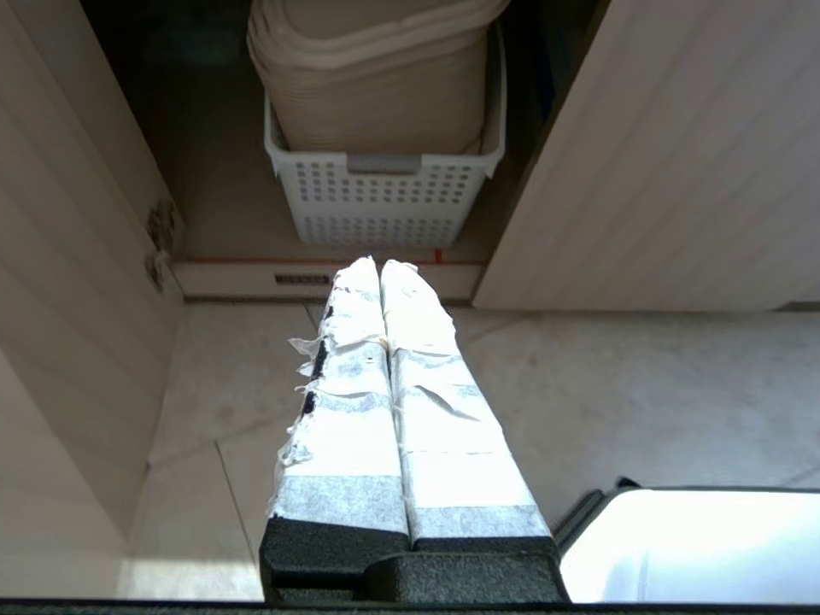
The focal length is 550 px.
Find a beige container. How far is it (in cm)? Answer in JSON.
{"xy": [371, 67], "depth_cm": 51.1}
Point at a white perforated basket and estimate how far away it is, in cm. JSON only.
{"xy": [371, 199], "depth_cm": 65.6}
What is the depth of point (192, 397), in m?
0.758
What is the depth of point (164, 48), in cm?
93.0
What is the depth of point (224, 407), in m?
0.752
